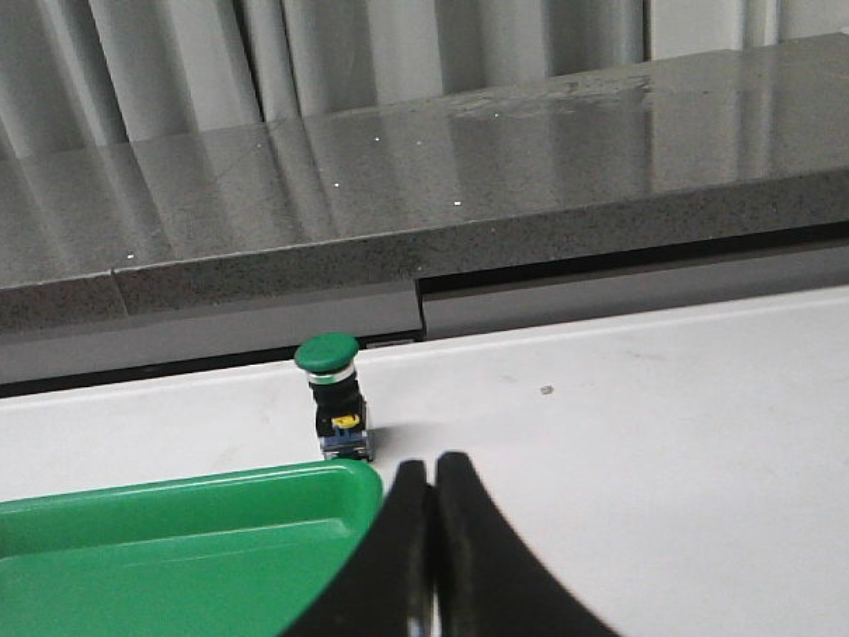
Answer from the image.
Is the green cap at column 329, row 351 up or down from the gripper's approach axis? Down.
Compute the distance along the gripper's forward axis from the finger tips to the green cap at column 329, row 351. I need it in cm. 27.7 centimetres.
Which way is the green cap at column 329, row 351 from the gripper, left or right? Left.
